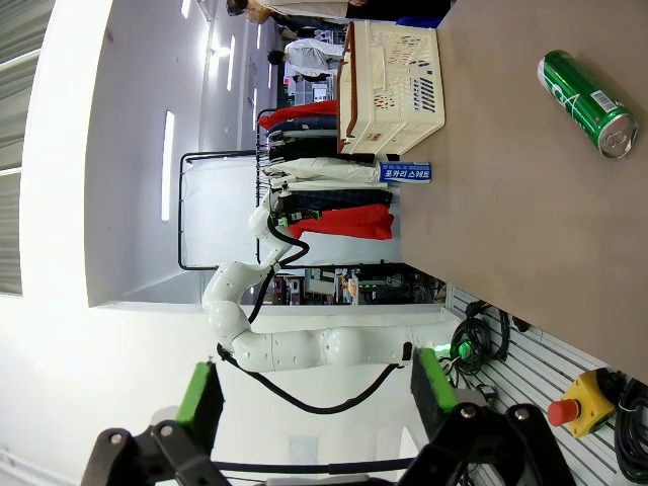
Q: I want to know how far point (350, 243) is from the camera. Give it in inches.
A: 106.5in
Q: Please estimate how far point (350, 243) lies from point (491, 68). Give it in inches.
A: 87.1in
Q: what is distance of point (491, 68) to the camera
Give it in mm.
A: 505mm
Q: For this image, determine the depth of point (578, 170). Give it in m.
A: 0.331m
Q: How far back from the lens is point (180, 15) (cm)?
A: 307.7cm
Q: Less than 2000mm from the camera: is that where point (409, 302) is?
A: no
